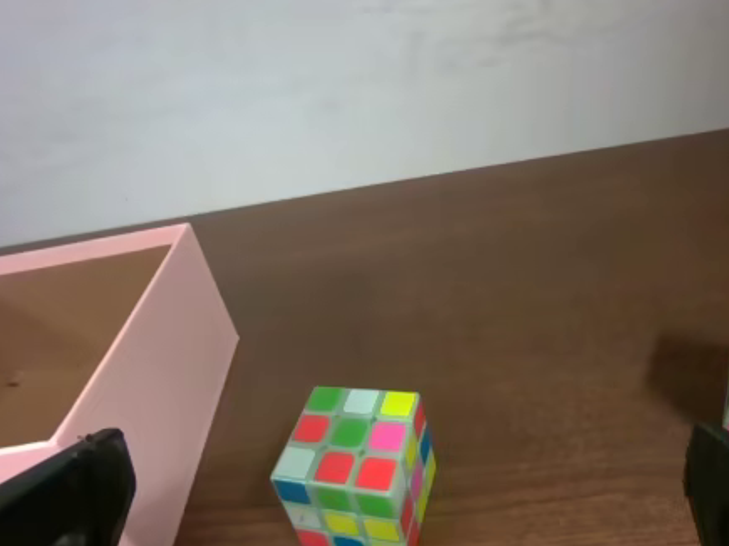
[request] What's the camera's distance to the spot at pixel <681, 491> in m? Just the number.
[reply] 0.249
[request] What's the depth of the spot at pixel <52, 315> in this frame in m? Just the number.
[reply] 0.415
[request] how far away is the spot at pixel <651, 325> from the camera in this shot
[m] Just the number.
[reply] 0.342
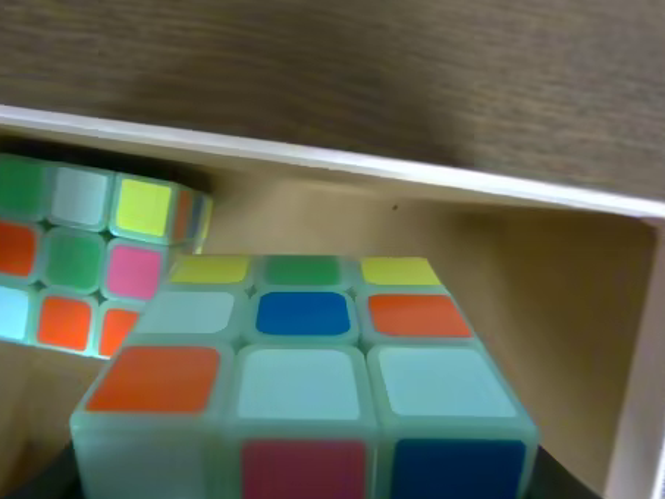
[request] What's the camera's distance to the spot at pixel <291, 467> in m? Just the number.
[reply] 0.060
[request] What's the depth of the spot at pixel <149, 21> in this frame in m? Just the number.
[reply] 0.186
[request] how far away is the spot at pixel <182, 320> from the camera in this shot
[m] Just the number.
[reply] 0.081
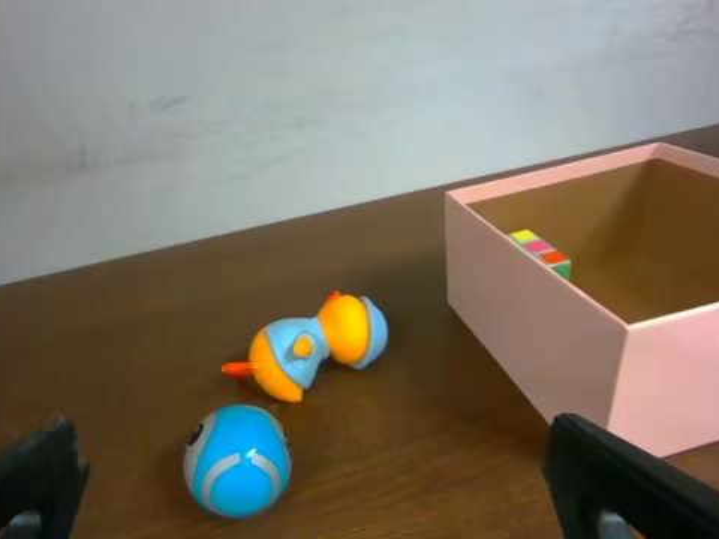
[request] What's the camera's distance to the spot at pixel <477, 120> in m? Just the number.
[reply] 0.636
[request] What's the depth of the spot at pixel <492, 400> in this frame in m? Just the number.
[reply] 0.329
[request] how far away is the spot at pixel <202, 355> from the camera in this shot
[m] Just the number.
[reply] 0.406
